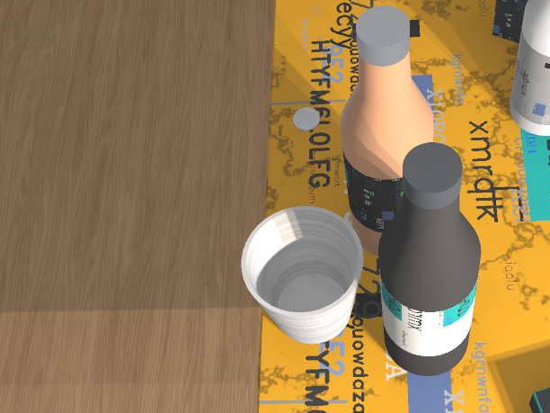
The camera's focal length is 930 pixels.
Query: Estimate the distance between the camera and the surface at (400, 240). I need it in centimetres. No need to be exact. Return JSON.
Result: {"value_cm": 52}
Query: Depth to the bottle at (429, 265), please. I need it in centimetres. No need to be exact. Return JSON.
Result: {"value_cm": 52}
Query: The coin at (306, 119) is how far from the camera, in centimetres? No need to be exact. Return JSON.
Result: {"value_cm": 77}
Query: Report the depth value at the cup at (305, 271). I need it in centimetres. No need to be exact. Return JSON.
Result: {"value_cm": 70}
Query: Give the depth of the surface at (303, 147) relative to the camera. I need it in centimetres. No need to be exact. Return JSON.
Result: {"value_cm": 76}
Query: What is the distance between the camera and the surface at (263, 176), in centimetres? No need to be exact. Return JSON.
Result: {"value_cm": 161}
